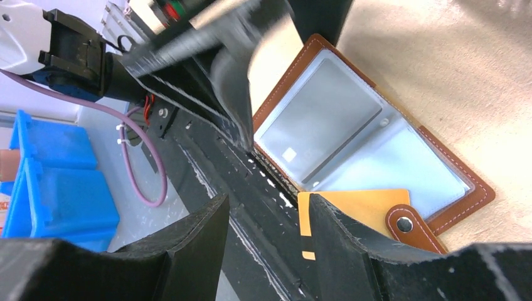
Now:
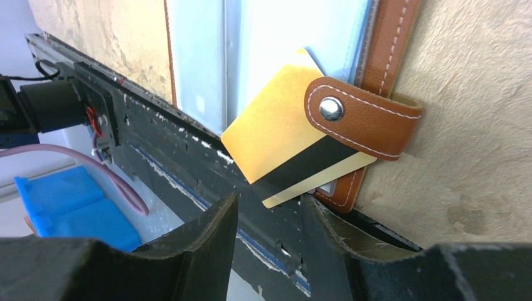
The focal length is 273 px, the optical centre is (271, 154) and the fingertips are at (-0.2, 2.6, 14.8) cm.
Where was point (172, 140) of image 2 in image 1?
[233, 163]
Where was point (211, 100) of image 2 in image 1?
[305, 159]
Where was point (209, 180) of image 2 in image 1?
[255, 209]
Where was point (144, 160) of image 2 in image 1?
[188, 163]
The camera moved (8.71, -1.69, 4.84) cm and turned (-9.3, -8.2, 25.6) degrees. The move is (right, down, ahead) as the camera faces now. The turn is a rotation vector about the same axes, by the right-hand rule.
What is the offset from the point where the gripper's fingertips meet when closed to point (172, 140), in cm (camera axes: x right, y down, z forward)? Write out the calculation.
In image 1: (233, 163)
Lens distortion: small
Corrected for the turn = (233, 163) rotated by (9.3, 8.2, -25.6) degrees = (269, 127)
Disparity in x = 269 - 172 = 97 px
Pixels from centre = 269 - 271 = -2 px
Depth = (focal length * move right - pixels from centre * move ahead) / disparity = (273 * 8.71 - (-2) * 4.84) / 97 = (2377.83 - (-9.68)) / 97 = 2387.51 / 97 = 24.6 cm
Right of the camera = (x - centre x) * depth / focal length = (172 - 271) * 24.6 / 273 = -8.9 cm
Down from the camera = (y - centre y) * depth / focal length = (140 - 154) * 24.6 / 273 = -1.3 cm
Offset = (right, down, depth) - fingertips = (-8.9, -1.3, 24.6) - (-0.2, 2.6, 14.8) = (-8.7, -3.9, 9.8) cm
Is that point where the fingertips would close? no
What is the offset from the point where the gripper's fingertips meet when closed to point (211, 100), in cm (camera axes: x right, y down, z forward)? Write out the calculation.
In image 1: (305, 159)
Lens distortion: small
Corrected for the turn = (305, 159) rotated by (9.3, 8.2, -25.6) degrees = (334, 91)
Disparity in x = 334 - 211 = 123 px
Pixels from centre = 334 - 271 = 63 px
Depth = (focal length * move right - pixels from centre * move ahead) / disparity = (273 * 8.71 - 63 * 4.84) / 123 = (2377.83 - 304.92) / 123 = 2072.91 / 123 = 16.9 cm
Right of the camera = (x - centre x) * depth / focal length = (211 - 271) * 16.9 / 273 = -3.7 cm
Down from the camera = (y - centre y) * depth / focal length = (100 - 154) * 16.9 / 273 = -3.3 cm
Offset = (right, down, depth) - fingertips = (-3.7, -3.3, 16.9) - (-0.2, 2.6, 14.8) = (-3.5, -5.9, 2.1) cm
Is that point where the fingertips would close? no
